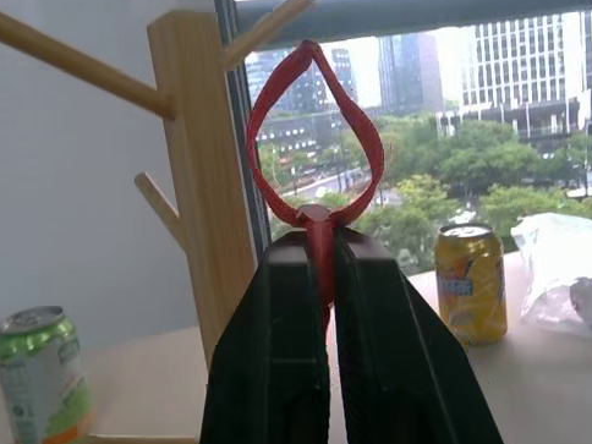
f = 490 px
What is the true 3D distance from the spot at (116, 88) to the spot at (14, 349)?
11.8 inches.
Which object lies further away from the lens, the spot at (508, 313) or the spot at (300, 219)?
The spot at (508, 313).
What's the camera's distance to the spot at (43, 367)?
14.5 inches.
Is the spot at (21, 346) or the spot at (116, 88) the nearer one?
The spot at (116, 88).
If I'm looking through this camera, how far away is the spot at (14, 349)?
14.5 inches.
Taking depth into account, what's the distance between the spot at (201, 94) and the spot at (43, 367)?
11.7 inches.
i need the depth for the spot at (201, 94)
7.2 inches.
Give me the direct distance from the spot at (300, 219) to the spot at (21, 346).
14.1 inches.
